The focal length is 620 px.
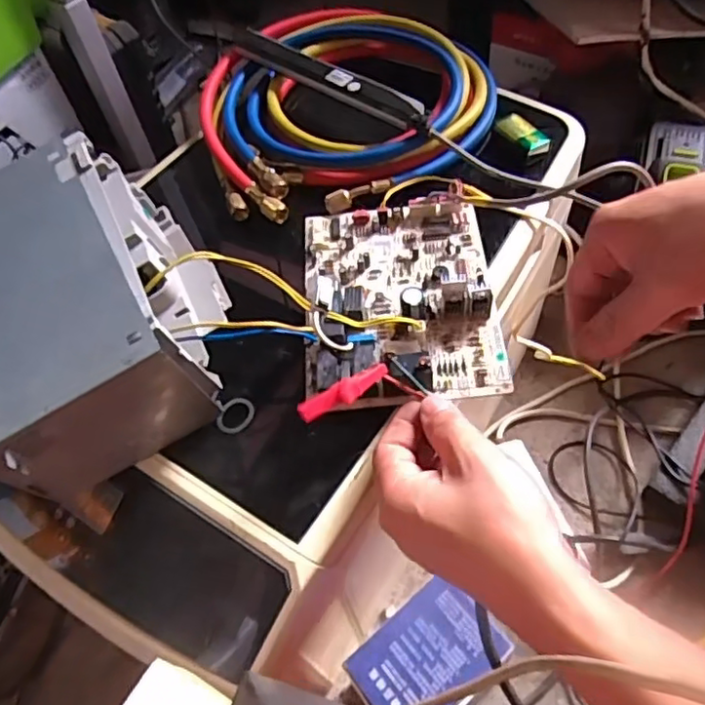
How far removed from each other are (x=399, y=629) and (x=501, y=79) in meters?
0.81

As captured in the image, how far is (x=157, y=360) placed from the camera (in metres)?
0.32

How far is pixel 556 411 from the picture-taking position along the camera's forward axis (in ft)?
2.27

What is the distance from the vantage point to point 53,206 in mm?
363

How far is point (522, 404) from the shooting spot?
71.3cm

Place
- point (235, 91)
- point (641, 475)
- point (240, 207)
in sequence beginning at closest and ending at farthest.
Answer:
point (240, 207) → point (235, 91) → point (641, 475)

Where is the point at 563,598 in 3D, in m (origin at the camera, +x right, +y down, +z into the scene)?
(0.088, 0.102, 0.259)

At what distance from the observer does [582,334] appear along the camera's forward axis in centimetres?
33.8

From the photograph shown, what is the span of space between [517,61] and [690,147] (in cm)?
38.3

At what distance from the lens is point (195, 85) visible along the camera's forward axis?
3.736 ft

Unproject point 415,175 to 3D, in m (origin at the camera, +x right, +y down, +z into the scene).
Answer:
(0.050, -0.139, 0.480)

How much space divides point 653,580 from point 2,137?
0.81 meters

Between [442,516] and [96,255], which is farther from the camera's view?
[96,255]

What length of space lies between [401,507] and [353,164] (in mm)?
285

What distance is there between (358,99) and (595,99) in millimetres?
405

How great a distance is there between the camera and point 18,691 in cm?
62.2

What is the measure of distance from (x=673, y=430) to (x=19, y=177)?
0.65m

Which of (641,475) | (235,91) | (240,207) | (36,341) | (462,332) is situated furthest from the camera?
(641,475)

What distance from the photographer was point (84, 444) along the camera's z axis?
0.34 metres

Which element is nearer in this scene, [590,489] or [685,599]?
[685,599]

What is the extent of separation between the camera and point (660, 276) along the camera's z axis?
0.931ft

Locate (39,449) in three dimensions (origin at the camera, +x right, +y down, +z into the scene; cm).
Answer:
(-15.4, 4.7, 32.1)

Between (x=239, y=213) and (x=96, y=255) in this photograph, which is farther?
(x=239, y=213)
